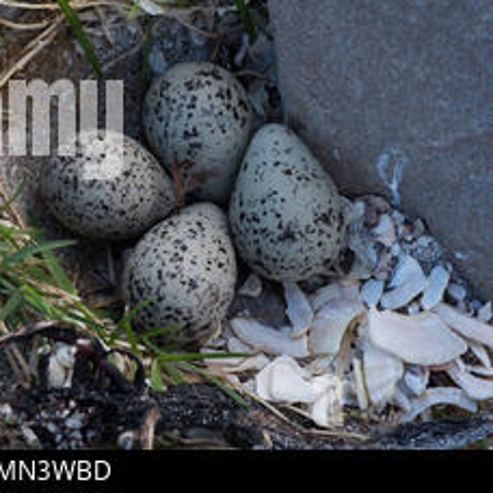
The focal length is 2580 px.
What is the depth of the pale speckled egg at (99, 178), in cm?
57.8
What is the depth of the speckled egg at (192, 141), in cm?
58.5
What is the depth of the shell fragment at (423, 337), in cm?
57.6
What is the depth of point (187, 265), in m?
0.568
